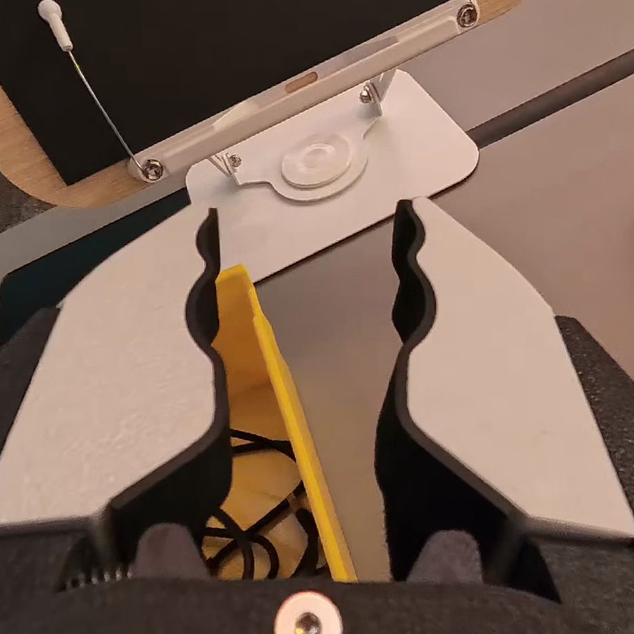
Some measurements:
what is distance between the spot at (80, 501) and the white stand at pixel (411, 149)
Around 40.9 centimeters
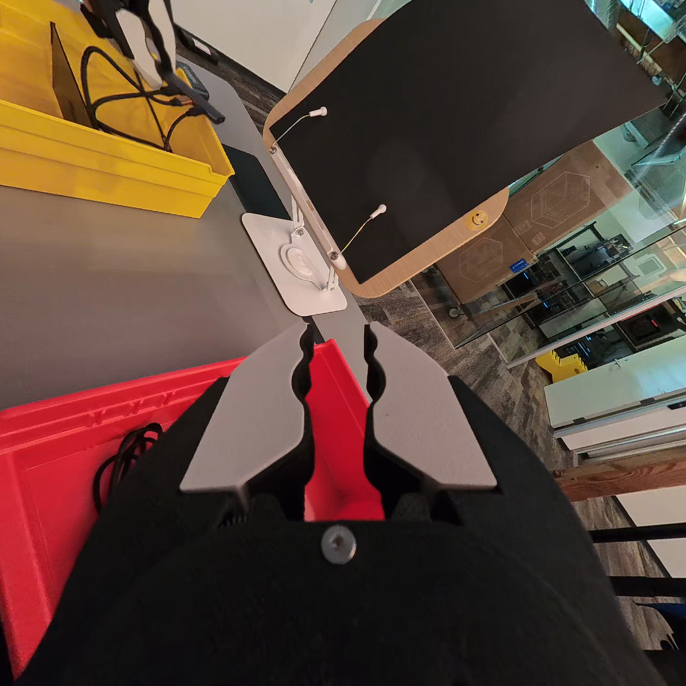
what is distance between the dark board at pixel (446, 128) and the yellow bin at pixel (109, 172)
Around 40.9 centimeters
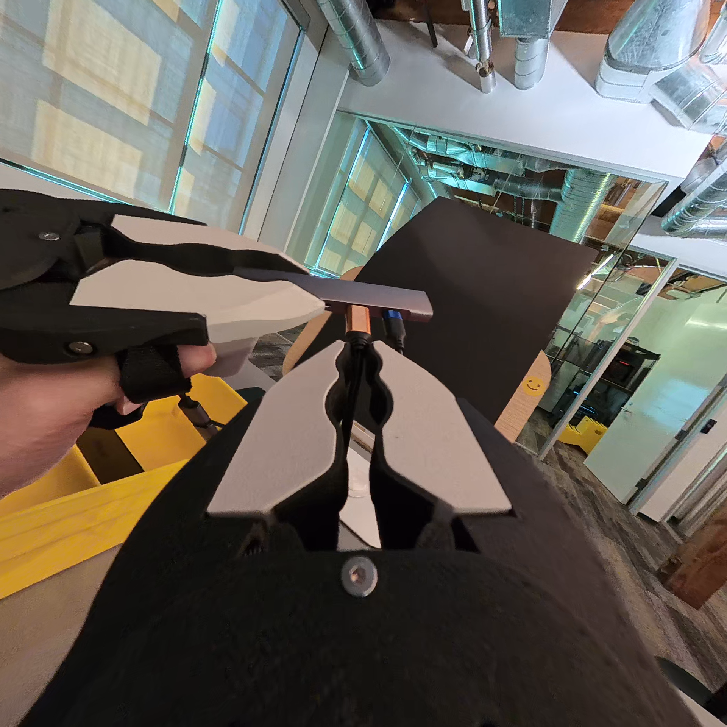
what is distance between the orange plug at pixel (357, 319) and the yellow bin at pixel (78, 511)
Around 26.6 centimeters
